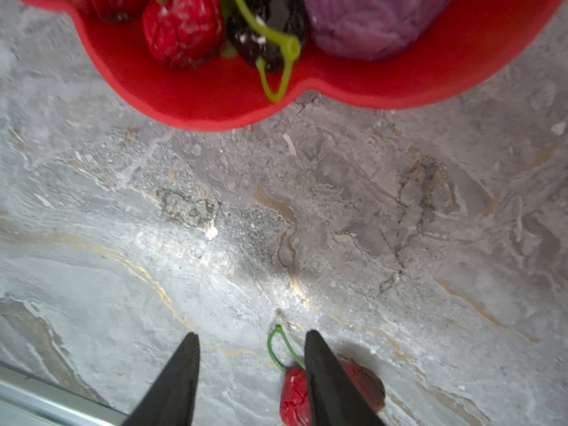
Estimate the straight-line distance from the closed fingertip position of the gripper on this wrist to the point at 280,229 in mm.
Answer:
62

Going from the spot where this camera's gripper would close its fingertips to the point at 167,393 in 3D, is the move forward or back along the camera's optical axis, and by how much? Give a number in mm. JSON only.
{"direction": "back", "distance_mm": 33}

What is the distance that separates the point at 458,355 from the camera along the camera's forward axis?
15.6 cm

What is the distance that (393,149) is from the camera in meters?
0.135

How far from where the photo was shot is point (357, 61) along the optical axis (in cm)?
9.3

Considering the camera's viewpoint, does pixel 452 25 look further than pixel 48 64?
No

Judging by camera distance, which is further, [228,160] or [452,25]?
[228,160]

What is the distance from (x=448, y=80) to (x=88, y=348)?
0.776 ft

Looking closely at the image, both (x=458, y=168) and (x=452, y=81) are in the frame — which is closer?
(x=452, y=81)

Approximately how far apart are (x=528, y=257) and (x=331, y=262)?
10.2 centimetres

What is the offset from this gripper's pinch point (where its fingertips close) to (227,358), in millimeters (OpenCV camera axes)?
(-23, 40, 59)

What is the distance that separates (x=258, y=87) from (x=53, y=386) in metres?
0.241

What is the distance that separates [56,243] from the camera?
0.449 feet

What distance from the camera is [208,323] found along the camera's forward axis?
0.148m

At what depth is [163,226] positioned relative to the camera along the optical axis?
0.450ft

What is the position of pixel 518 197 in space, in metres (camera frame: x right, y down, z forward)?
(0.119, -0.007, 0.141)

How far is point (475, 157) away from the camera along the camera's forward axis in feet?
0.449

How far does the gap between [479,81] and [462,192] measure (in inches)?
2.84

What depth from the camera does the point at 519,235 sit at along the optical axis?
0.475ft

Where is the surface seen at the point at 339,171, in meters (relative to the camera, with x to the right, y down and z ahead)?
(0.029, -0.021, 0.135)

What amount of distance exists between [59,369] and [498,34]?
0.286 meters

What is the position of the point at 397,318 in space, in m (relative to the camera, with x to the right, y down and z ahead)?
(0.065, 0.058, 0.151)

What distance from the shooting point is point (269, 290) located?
146 mm

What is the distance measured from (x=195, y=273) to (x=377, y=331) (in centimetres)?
11.4

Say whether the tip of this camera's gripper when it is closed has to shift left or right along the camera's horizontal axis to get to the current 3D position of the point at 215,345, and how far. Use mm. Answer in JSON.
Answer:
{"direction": "left", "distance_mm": 30}
